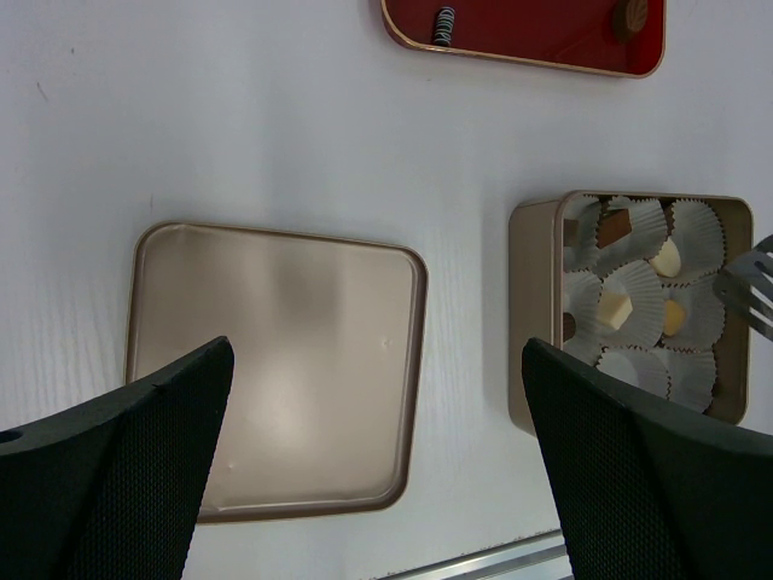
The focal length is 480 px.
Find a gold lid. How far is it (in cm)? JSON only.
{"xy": [278, 363], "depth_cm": 31.1}
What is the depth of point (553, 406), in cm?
12.4
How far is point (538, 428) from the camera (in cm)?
13.7
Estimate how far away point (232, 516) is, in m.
0.306
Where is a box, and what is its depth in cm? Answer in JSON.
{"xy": [530, 314], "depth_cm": 34.2}
